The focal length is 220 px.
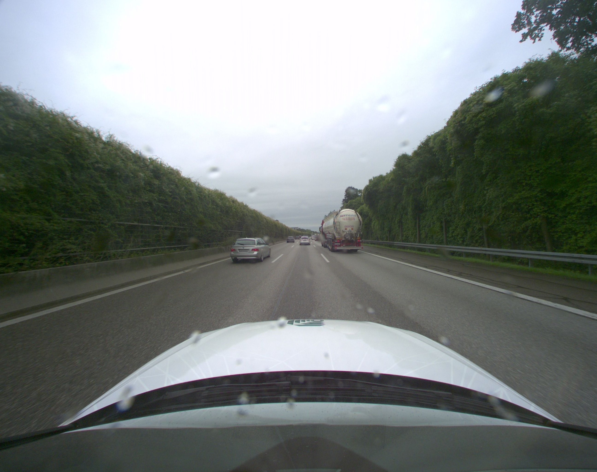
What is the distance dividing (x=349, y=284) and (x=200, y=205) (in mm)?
10614

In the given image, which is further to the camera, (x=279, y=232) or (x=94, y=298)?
(x=279, y=232)

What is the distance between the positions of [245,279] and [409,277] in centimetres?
577

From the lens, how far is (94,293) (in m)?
6.13

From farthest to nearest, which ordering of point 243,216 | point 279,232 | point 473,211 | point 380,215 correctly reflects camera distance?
point 279,232, point 380,215, point 243,216, point 473,211

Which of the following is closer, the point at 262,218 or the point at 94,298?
the point at 94,298

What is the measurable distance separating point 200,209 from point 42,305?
361 inches

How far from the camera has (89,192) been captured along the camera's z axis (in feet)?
21.9

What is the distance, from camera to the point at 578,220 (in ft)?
30.0

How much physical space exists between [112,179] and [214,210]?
791 cm

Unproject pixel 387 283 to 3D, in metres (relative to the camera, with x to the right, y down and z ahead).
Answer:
(2.66, 1.51, 7.04)

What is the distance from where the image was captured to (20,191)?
16.5 ft

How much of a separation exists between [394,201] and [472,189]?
1181 cm

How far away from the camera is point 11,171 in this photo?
4.92 meters

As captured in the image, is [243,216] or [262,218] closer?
[243,216]

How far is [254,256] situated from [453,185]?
13.9 metres

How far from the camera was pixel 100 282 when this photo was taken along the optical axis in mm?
6470

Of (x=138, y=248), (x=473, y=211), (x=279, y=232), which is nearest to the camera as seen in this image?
(x=138, y=248)

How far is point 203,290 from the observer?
6395 millimetres

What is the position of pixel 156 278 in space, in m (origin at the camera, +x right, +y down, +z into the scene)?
(-5.52, 1.62, 8.42)

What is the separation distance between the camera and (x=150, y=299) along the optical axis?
557 centimetres

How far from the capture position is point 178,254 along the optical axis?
1074 centimetres

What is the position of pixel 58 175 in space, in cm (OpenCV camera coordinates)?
(-636, -152, 583)
